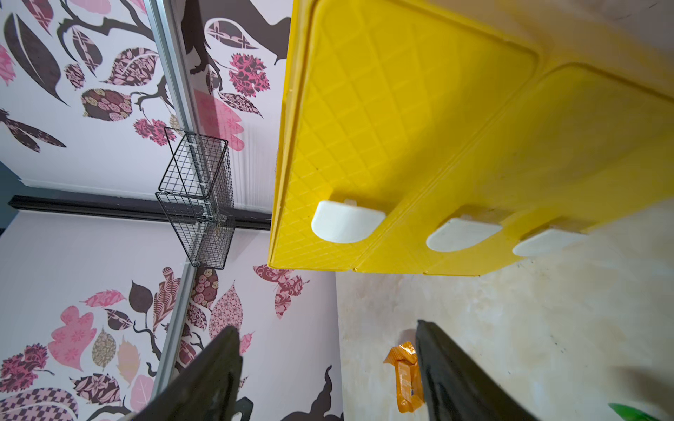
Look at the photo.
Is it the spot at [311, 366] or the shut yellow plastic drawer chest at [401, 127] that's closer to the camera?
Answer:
Should be the shut yellow plastic drawer chest at [401, 127].
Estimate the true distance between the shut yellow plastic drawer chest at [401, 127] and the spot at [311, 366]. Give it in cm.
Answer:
Close to 75.9 centimeters.
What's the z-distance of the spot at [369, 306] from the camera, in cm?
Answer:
51.4 centimeters from the camera.
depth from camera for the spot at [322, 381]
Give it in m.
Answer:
Maybe 0.668 meters.
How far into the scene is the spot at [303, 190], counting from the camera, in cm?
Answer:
Depth: 11.5 centimeters.
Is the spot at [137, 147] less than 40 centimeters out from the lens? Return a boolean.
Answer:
false
